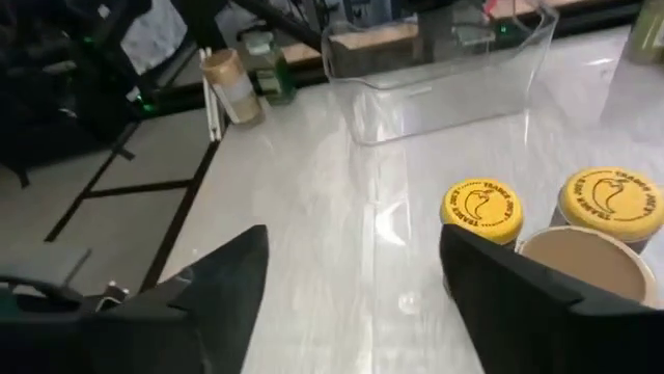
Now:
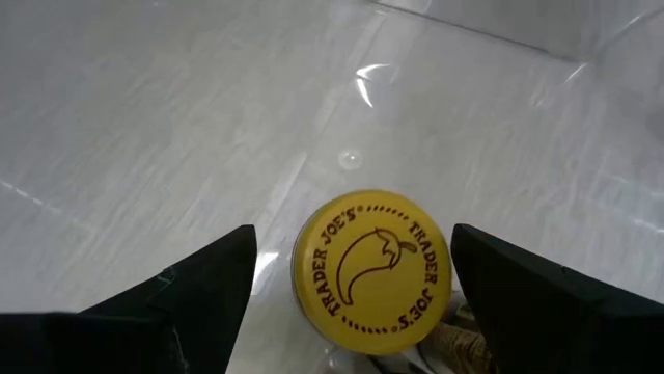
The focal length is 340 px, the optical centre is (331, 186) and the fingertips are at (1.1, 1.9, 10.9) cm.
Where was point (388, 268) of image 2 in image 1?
[486, 201]
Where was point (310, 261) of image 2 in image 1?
[453, 212]
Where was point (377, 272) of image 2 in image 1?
[483, 204]
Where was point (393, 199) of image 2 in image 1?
[469, 179]
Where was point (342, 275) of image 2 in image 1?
[470, 211]
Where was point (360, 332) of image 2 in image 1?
[493, 226]
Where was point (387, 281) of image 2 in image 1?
[489, 205]
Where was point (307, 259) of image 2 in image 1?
[451, 212]
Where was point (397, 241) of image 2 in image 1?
[483, 191]
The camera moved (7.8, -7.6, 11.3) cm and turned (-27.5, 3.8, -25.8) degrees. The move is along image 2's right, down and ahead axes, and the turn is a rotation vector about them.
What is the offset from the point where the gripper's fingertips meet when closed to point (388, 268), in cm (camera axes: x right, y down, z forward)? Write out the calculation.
Same point in image 1: (486, 201)
Lens distortion: small
Without the rotation = (486, 201) rotated by (27.5, -3.8, 25.8) degrees = (481, 102)
Disparity in y = 102 − 268 = -166 px
Pixels from centre = 102 − 186 = -84 px
Depth = (focal length × move down − pixels from centre × move ahead) ÷ disparity = (340 × (-7.6) − (-84) × 11.3) ÷ (-166) = (-2584 − (-949.2)) ÷ (-166) = -1634.8 ÷ (-166) = 9.8 cm
Right of the camera = (x − centre x) × depth ÷ focal length = (388 − 331) × 9.8 ÷ 340 = 1.6 cm
Down from the camera = (y − centre y) × depth ÷ focal length = (268 − 186) × 9.8 ÷ 340 = 2.4 cm
Offset = (right, down, depth) − fingertips = (1.6, 2.4, 9.8) − (1.1, 1.9, 10.9) = (0.5, 0.5, -1.1) cm
Between the fingers? yes
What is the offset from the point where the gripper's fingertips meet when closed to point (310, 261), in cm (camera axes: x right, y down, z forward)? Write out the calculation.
Same point in image 1: (453, 212)
Lens distortion: small
Without the rotation = (453, 212) rotated by (27.5, -3.8, 25.8) degrees = (446, 97)
Disparity in y = 97 − 261 = -164 px
Pixels from centre = 97 − 186 = -89 px
Depth = (focal length × move down − pixels from centre × move ahead) ÷ disparity = (340 × (-7.6) − (-89) × 11.3) ÷ (-164) = (-2584 − (-1005.7)) ÷ (-164) = -1578.3 ÷ (-164) = 9.6 cm
Right of the camera = (x − centre x) × depth ÷ focal length = (310 − 331) × 9.6 ÷ 340 = -0.6 cm
Down from the camera = (y − centre y) × depth ÷ focal length = (261 − 186) × 9.6 ÷ 340 = 2.1 cm
Offset = (right, down, depth) − fingertips = (-0.6, 2.1, 9.6) − (1.1, 1.9, 10.9) = (-1.7, 0.2, -1.3) cm
Between the fingers? yes
